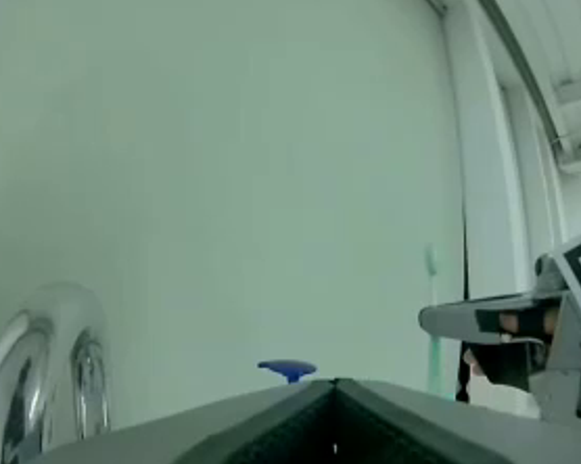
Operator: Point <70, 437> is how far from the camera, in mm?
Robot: 321 mm
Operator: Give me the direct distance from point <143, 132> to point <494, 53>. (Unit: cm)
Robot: 222.0 cm
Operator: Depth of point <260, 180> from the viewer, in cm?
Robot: 57.2 cm
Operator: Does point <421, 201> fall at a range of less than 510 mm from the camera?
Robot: no
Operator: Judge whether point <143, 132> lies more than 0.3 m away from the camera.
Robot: yes
